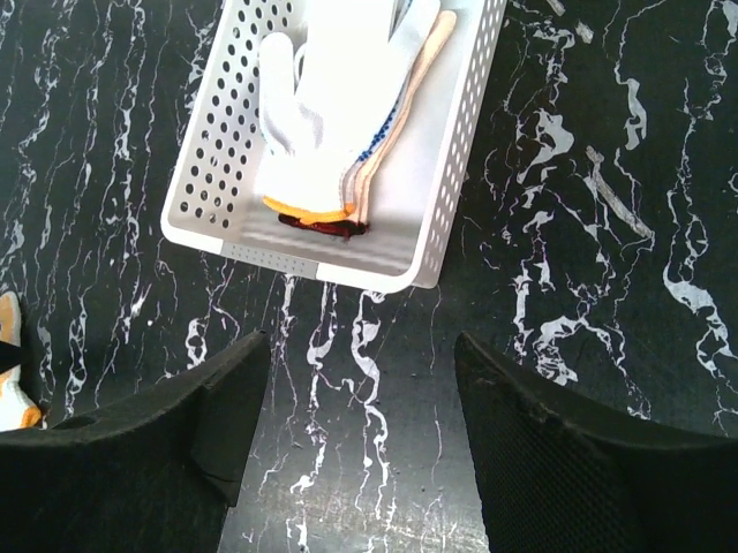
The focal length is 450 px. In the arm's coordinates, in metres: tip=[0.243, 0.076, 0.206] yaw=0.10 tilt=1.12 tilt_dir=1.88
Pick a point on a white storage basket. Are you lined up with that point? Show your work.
White storage basket: pixel (213, 213)
Spot straight below the gripper: (470, 362)
Gap right in the picture ≈ -0.202 m
Gap up in the picture ≈ 0.123 m
Picture right, in the arm's axes = (cos(yaw), sin(yaw)) = (cos(0.10), sin(0.10)) = (0.995, 0.100)
Picture up, in the arm's axes = (-sin(yaw), cos(yaw)) = (-0.100, 0.995)
Move = gap right × picture right + gap up × picture up = -0.202 × (0.995, 0.100) + 0.123 × (-0.100, 0.995) = (-0.213, 0.102) m
New position = tip + move = (0.243, 0.076) + (-0.213, 0.102) = (0.030, 0.178) m
Distance to move = √((-0.213)² + 0.102²) = 0.236 m
Lined up (within 0.02 m)? 0.236 ≥ 0.02, so no
